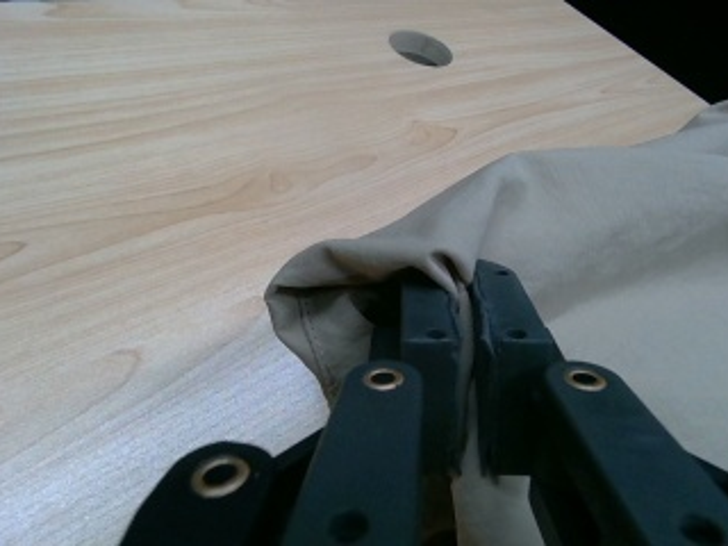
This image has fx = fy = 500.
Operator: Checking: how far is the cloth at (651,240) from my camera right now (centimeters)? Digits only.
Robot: 15.3
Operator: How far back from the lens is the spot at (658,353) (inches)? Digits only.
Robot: 5.7
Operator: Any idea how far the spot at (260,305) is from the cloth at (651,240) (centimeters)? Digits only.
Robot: 14.5
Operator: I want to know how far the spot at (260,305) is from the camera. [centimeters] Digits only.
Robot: 20.1
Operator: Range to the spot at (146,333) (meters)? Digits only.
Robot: 0.184
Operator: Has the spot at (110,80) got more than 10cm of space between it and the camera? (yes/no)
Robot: Yes.
